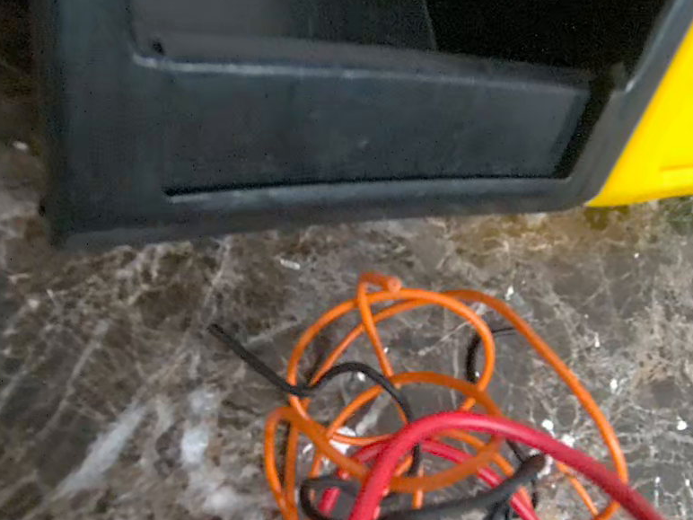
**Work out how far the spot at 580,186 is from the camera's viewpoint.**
0.142 m

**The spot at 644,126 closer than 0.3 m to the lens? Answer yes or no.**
yes

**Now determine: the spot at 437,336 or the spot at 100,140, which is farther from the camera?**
the spot at 437,336

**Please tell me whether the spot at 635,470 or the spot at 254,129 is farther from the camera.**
the spot at 635,470

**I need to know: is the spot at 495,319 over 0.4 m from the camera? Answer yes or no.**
no

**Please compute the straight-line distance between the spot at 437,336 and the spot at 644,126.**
0.062 m

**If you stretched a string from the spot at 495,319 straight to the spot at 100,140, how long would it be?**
0.117 m

